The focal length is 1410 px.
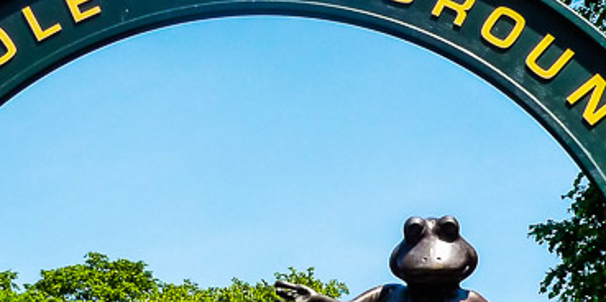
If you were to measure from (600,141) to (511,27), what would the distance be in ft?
2.23

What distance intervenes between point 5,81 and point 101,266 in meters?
34.5

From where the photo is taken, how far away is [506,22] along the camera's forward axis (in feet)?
21.5

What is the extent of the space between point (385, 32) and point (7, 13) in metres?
1.78

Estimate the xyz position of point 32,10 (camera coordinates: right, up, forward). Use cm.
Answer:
(-128, 67, 667)

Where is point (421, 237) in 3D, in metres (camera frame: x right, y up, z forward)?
(0.55, -0.40, 6.60)

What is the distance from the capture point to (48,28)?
6642 mm

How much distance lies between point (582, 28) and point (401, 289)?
57.2 inches

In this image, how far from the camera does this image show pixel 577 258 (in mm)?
17538

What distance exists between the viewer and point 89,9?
667 centimetres

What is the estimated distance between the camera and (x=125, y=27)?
262 inches

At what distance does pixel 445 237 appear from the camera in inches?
260

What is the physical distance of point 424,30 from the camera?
6.56 metres

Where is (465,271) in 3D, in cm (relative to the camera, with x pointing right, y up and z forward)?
(76, -56, 660)

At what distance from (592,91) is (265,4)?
1544mm

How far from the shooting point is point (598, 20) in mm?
18510

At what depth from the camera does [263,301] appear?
109ft
